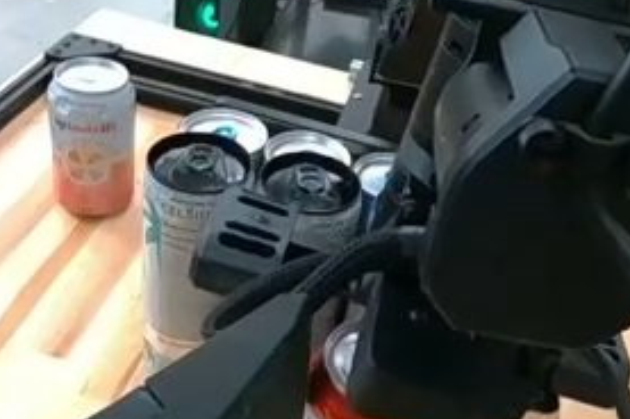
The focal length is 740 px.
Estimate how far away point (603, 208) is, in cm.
17.5
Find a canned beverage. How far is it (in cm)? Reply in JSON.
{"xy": [92, 92], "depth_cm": 56.0}
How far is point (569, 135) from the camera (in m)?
0.168
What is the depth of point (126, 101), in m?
0.582
